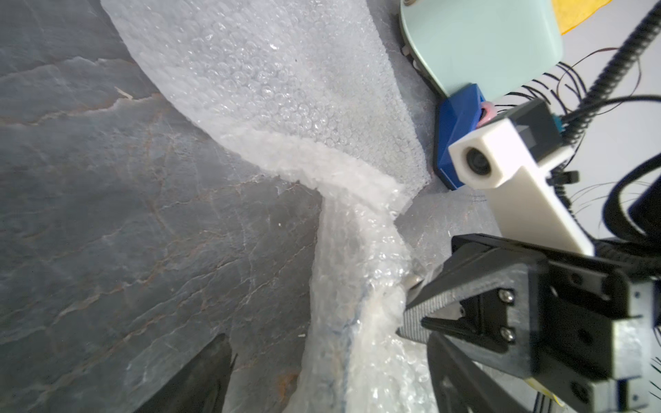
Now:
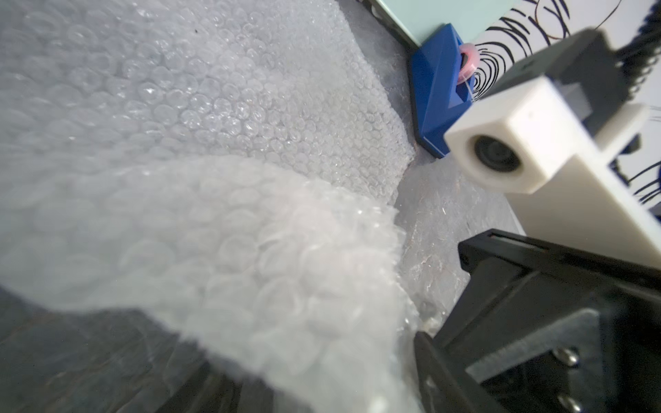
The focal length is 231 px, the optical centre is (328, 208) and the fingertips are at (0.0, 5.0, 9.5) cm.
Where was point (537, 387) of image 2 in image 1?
[489, 329]
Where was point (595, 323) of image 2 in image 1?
[525, 271]
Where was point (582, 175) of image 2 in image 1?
[526, 184]
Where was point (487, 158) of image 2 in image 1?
[473, 166]
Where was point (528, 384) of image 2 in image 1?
[484, 329]
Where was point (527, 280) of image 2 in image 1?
[491, 251]
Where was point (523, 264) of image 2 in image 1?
[491, 245]
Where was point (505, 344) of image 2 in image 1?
[467, 281]
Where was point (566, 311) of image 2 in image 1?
[509, 264]
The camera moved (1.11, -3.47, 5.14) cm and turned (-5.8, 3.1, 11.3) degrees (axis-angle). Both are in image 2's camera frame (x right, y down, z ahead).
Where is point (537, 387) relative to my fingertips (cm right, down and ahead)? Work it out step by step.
In image 1: (489, 329)
Lens distortion: small
Corrected for the turn = (489, 329) rotated by (5.8, -3.1, -11.3) degrees = (482, 267)
Parallax in y = 267 - 387 = -120 px
Pixels from centre = 267 - 208 = 59 px
Depth = (focal length × move down - pixels from centre × move ahead) / parallax = (231 × (-3.47) - 59 × 5.14) / (-120) = (-801.57 - 303.26) / (-120) = -1104.83 / (-120) = 9.2 cm
Right of the camera ≈ 8.3 cm
Down from the camera ≈ 6.7 cm
Offset = (right, down, depth) - fingertips = (8.3, 6.7, 9.2) - (0.0, 5.0, 9.5) = (8.3, 1.7, -0.3) cm
Is that point where the fingertips would close? no
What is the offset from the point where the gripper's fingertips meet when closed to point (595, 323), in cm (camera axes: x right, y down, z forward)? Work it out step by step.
In image 1: (525, 271)
Lens distortion: small
Corrected for the turn = (525, 271) rotated by (5.8, -3.1, -11.3) degrees = (508, 208)
Parallax in y = 208 - 323 = -115 px
Pixels from centre = 208 - 208 = 0 px
Depth = (focal length × move down - pixels from centre × move ahead) / parallax = (231 × (-3.47) - 0 × 5.14) / (-115) = (-801.57 - 0) / (-115) = -801.57 / (-115) = 7.0 cm
Right of the camera ≈ 8.1 cm
Down from the camera ≈ 3.3 cm
Offset = (right, down, depth) - fingertips = (8.1, 3.3, 7.0) - (0.0, 5.0, 9.5) = (8.1, -1.7, -2.5) cm
Is that point where the fingertips would close? no
